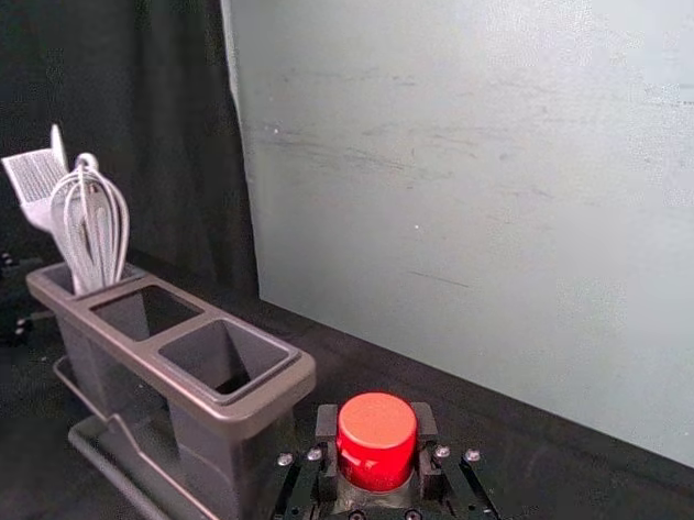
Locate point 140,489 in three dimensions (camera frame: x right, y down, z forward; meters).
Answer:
(-0.158, 0.176, 0.326)

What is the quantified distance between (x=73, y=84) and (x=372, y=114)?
51.9 cm

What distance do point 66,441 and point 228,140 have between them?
0.66 meters

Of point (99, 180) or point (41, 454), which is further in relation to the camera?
point (41, 454)

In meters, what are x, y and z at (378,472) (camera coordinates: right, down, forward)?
(0.010, 0.068, 0.139)

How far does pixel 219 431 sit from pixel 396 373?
30.3 cm

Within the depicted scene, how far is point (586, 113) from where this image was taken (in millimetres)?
568

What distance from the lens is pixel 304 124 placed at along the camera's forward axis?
2.725 ft

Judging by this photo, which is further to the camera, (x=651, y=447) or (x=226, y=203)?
(x=226, y=203)

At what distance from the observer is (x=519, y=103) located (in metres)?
0.61

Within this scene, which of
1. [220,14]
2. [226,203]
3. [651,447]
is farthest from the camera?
[226,203]

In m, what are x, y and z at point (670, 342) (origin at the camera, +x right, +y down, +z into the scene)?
(0.454, 0.116, 0.605)

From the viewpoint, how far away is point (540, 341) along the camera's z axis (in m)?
0.71

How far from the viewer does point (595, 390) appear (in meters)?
0.69

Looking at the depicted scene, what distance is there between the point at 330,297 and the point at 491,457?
61.0 centimetres

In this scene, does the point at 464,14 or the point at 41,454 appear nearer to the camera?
the point at 41,454

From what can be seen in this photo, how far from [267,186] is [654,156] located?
68.8 cm

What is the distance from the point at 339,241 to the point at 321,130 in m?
0.22

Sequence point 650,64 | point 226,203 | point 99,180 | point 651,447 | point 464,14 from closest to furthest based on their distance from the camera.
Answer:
point 99,180 < point 650,64 < point 464,14 < point 651,447 < point 226,203

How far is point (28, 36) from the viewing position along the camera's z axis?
2.224ft

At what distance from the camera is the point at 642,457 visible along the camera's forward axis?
36.3 cm

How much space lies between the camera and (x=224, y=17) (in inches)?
32.73

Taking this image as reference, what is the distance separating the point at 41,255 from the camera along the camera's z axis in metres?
0.75
